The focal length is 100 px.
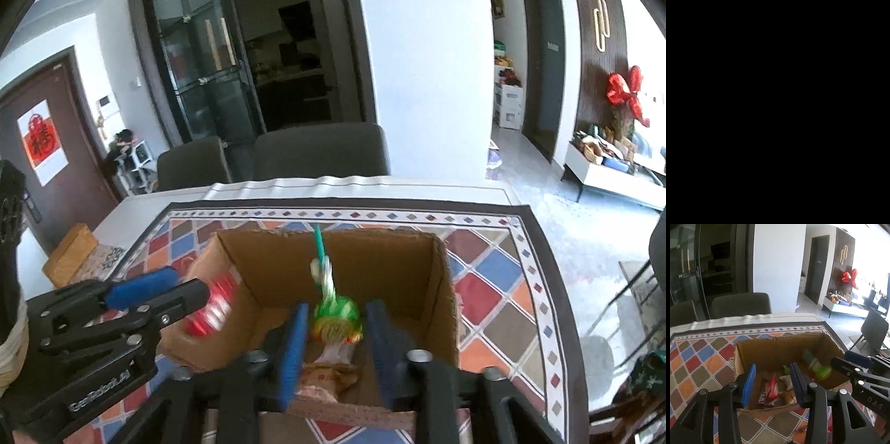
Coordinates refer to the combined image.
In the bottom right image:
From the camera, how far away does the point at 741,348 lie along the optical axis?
0.715 ft

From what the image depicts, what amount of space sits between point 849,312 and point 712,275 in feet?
12.792

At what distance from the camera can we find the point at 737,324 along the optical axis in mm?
500

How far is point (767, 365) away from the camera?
28.5 centimetres

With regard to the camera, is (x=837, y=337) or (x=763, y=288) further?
(x=763, y=288)

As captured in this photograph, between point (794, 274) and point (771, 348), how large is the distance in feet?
4.026

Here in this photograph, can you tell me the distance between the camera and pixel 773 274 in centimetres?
110.9

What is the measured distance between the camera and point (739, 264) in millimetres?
1057

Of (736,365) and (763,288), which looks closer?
(736,365)

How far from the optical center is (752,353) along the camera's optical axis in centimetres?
23.7

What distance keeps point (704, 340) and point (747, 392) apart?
44.5cm

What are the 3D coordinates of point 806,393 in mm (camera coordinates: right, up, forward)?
(22, -47, 72)

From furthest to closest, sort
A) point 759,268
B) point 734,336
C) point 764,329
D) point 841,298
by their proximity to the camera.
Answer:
1. point 841,298
2. point 759,268
3. point 764,329
4. point 734,336

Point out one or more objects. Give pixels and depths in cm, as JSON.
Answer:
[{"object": "open cardboard box", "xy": [757, 351], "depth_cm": 23.5}, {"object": "red candy packet", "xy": [772, 388], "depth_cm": 25.7}]

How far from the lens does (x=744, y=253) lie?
94.0 centimetres

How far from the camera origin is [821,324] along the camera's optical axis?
57.7 cm

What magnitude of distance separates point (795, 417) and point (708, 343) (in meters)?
0.436

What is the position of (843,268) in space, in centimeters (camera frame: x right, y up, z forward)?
(152.9, 157.2, 176.0)
